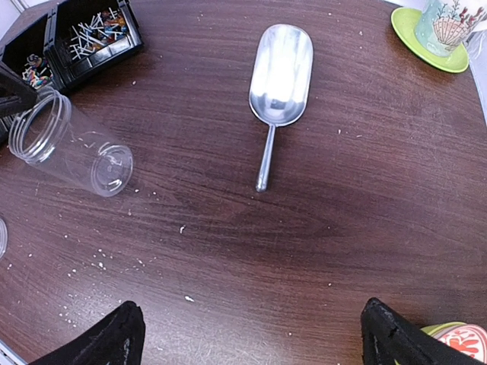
**Question:** Between the mug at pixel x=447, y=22 and the image centre, which has the larger pixel x-coordinate, the object or the centre?
**Answer:** the object

**Question:** If I tell the robot to shift its gripper rightward in the camera frame, will that help it reach the mug?
**Answer:** yes

